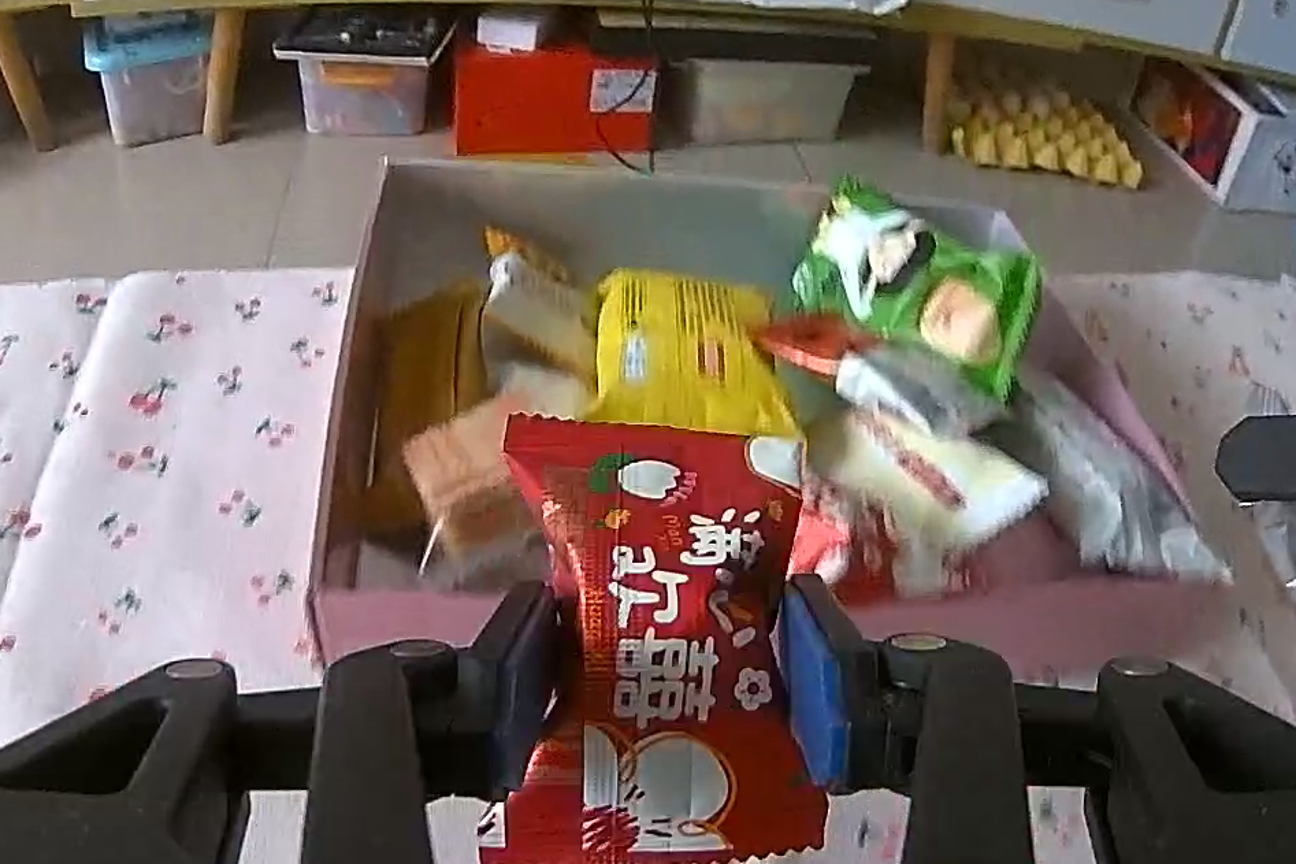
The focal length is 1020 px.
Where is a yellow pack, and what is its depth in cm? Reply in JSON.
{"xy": [676, 358], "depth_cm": 29.6}
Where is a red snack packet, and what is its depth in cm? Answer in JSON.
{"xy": [669, 760], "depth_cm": 13.2}
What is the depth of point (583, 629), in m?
0.135
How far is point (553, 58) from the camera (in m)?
1.058
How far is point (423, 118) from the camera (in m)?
1.114
